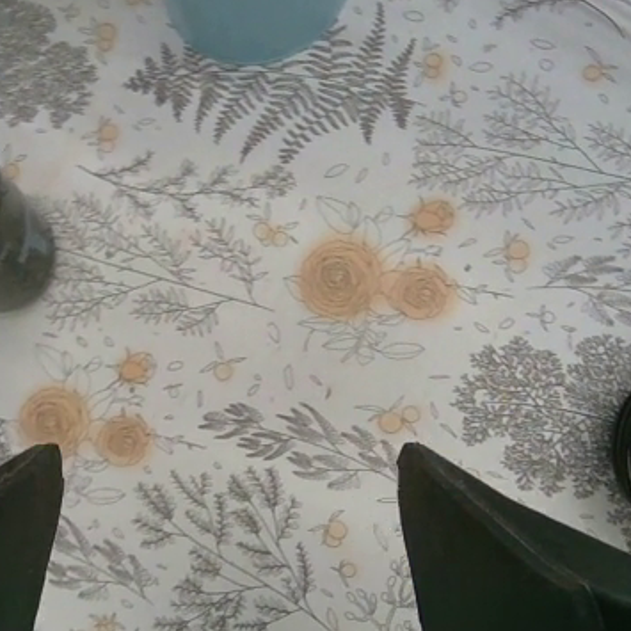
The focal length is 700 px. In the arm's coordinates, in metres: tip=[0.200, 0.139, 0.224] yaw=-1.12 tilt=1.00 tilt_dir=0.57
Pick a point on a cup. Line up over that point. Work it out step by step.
Cup: at (251, 0)
Where the gripper would land: (312, 459)
Error right in the image ≈ -0.019 m
Error up in the image ≈ 0.215 m
Image right, in the arm's axes = (cos(yaw), sin(yaw)) = (cos(-1.12), sin(-1.12)) = (0.436, -0.900)
Image up, in the arm's axes = (-sin(yaw), cos(yaw)) = (0.900, 0.436)
Move = error right * image right + error up * image up = -0.019 * (0.436, -0.900) + 0.215 * (0.900, 0.436) = (0.185, 0.111) m
Target = tip + move = (0.200, 0.139) + (0.185, 0.111) = (0.385, 0.250) m
Length of the move = sqrt(0.185^2 + 0.111^2) = 0.216 m
Lined up before the move (within 0.02 m)? 0.216 >= 0.02, so no
